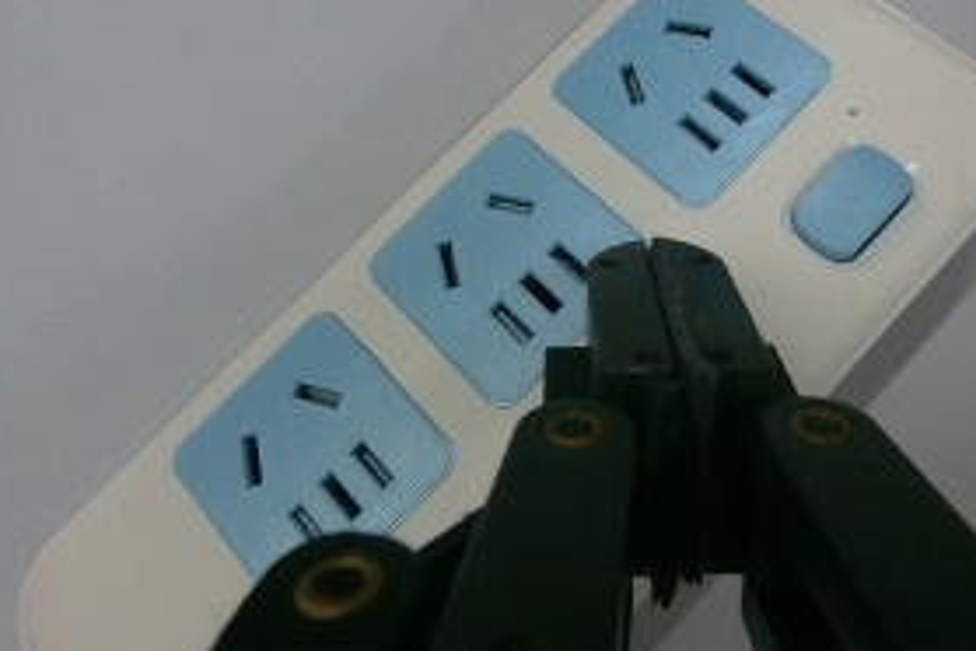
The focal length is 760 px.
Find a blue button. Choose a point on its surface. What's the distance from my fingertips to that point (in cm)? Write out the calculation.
Where the fingertips would meet: at (652, 303), depth ≈ 11.4 cm
Blue button: at (851, 201), depth ≈ 11.6 cm
Ahead = object depth − fingertip depth = 11.6 − 11.4 = 0.2 cm
Right of the fingertips ≈ 3.1 cm
Down from the fingertips ≈ -1.5 cm
Distance = √(ahead² + right² + down²) = √(0.2² + 3.1² + (-1.5)²) = 3.4 cm
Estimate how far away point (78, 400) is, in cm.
15.7
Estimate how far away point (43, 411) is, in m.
0.158
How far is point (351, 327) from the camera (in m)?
0.121
